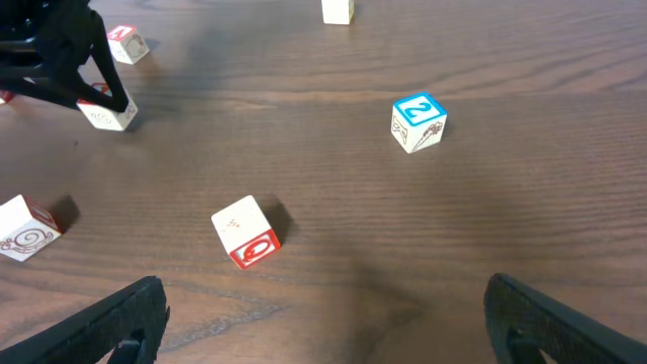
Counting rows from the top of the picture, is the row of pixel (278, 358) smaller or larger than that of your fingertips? Larger
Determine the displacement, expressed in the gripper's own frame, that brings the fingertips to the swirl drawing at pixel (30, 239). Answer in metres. Left 0.208 metres / down 0.063 metres / forward 0.121 metres
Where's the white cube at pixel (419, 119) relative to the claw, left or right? Right
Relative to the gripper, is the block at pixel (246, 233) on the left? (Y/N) Y
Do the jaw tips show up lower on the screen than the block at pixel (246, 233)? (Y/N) Y
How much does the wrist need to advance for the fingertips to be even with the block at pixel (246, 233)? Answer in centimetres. 10.0 centimetres
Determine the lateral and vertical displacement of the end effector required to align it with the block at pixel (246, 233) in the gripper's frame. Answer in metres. Left 0.047 metres / down 0.043 metres
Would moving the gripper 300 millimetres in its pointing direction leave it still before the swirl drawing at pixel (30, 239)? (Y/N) N
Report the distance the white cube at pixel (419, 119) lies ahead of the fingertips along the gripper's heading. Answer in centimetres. 16.2 centimetres
